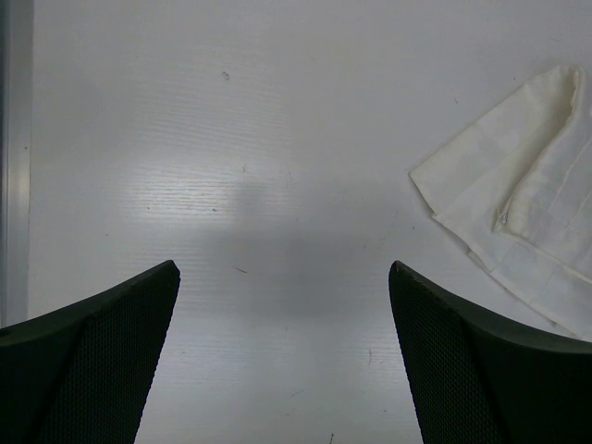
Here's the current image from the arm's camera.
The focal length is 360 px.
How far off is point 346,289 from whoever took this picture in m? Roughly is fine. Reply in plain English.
Looks like 0.34 m.
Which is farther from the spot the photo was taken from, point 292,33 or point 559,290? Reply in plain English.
Point 559,290 is the farther one.
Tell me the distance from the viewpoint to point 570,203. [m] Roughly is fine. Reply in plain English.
0.36 m, roughly.
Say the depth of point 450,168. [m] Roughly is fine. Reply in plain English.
Depth: 0.34 m.
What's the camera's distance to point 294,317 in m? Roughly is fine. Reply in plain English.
About 0.33 m from the camera.
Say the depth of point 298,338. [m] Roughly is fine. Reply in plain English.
Looks like 0.33 m.
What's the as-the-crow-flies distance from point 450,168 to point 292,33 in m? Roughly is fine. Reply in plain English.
approx 0.19 m
